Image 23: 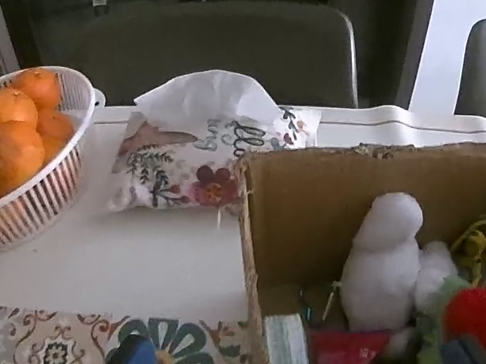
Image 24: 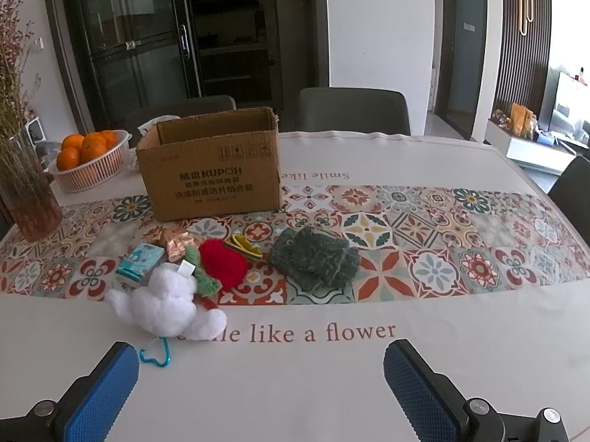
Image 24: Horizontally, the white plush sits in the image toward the left.
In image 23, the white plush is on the right.
